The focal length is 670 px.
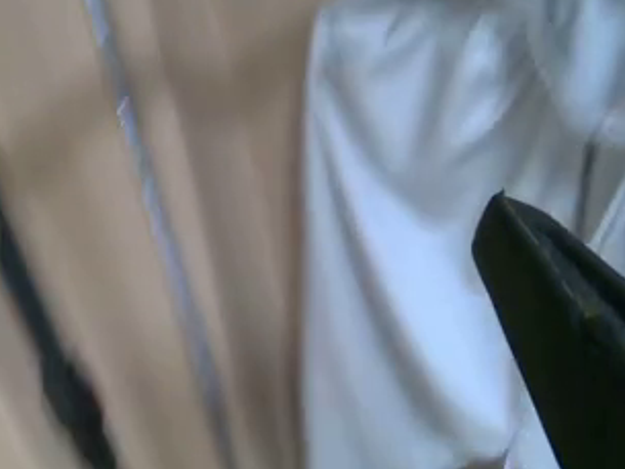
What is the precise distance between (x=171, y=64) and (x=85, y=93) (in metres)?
0.078

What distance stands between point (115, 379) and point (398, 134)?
0.487m

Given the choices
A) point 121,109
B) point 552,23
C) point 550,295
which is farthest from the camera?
point 121,109

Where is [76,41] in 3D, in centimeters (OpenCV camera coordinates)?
(-19.0, -15.6, 52.2)

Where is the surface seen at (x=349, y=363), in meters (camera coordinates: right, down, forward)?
(0.033, 0.130, 0.694)

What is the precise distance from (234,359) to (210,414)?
0.097 meters

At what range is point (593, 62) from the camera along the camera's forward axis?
1.435 feet

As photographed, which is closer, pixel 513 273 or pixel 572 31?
pixel 513 273

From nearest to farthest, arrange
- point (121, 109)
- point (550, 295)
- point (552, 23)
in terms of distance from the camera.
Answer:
1. point (550, 295)
2. point (552, 23)
3. point (121, 109)

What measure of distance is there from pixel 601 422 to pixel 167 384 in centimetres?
71.2

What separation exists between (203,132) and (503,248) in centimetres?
50.2

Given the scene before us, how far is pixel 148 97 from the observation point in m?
0.566

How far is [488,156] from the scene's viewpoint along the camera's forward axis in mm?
480

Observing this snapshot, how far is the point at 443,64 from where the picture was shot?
1.478 feet

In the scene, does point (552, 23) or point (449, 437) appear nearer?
point (552, 23)

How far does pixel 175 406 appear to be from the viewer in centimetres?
80.9

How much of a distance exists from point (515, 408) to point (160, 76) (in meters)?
0.405

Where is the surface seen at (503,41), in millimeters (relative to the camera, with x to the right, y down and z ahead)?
(107, -112, 422)

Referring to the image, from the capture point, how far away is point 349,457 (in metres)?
0.830

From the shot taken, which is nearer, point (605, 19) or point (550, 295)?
point (550, 295)

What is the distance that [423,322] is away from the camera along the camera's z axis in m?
0.587

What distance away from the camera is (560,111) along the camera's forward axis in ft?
1.372

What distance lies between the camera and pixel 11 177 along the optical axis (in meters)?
0.606
